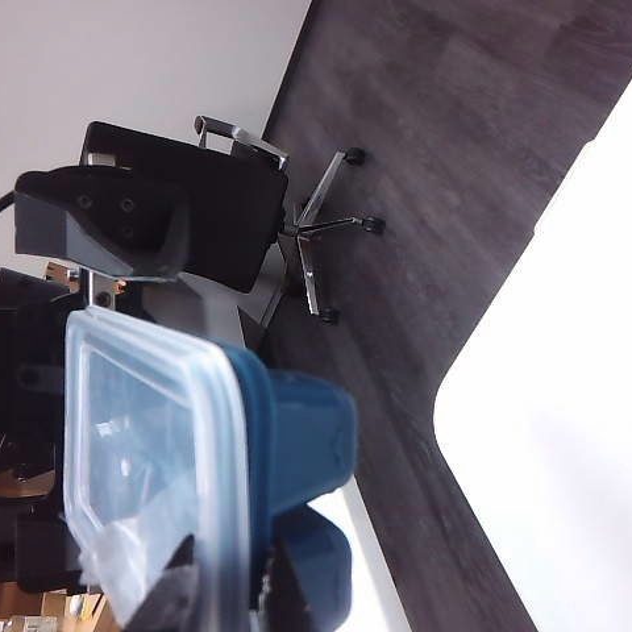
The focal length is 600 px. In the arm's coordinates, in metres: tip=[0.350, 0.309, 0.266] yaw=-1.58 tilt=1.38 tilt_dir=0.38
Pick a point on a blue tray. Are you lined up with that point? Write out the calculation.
Blue tray: at (300, 441)
Spot straight below the gripper: (238, 548)
Error right in the picture ≈ -0.009 m (measured in the arm's xy plane; from this camera angle, the point appears right of the landing spot)
Error up in the picture ≈ 0.024 m
Picture right, in the arm's axes = (cos(yaw), sin(yaw)) = (cos(-1.58), sin(-1.58)) = (-0.009, -1.000)
Picture up, in the arm's axes = (-sin(yaw), cos(yaw)) = (1.000, -0.009)
Move = error right × picture right + error up × picture up = -0.009 × (-0.009, -1.000) + 0.024 × (1.000, -0.009) = (0.024, 0.009) m
New position = tip + move = (0.350, 0.309) + (0.024, 0.009) = (0.374, 0.318) m
Distance to move = √(0.024² + 0.009²) = 0.026 m
Lined up (within 0.02 m)? 0.026 ≥ 0.02, so no
